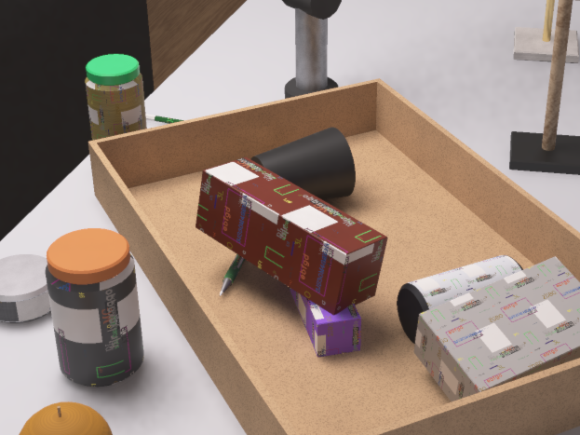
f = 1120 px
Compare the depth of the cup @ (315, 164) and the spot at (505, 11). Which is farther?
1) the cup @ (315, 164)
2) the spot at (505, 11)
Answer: 2
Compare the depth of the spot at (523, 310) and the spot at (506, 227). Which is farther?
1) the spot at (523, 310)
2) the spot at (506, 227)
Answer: 2
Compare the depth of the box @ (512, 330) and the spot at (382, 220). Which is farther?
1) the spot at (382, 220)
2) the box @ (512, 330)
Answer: 1
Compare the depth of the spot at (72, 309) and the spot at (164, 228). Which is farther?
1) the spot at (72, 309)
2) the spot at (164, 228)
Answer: 2
